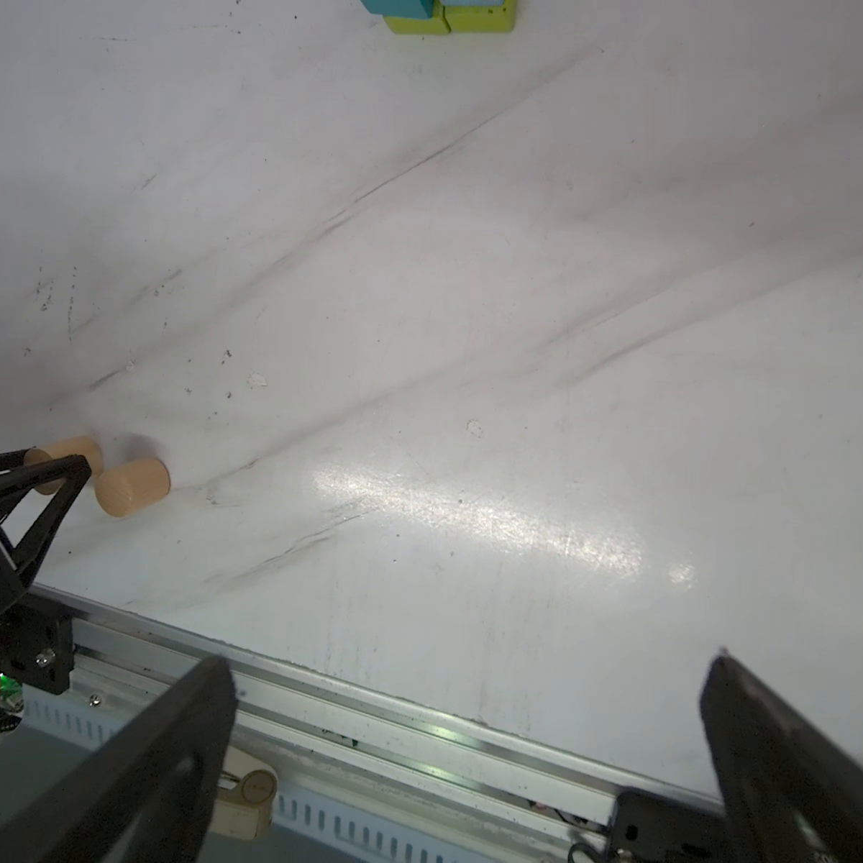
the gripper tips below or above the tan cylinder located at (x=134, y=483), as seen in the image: below
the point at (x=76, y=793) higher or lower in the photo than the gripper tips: lower
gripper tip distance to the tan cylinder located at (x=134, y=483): 29.3 centimetres
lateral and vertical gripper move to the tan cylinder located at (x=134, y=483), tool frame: left: 20.5 centimetres, down: 8.7 centimetres
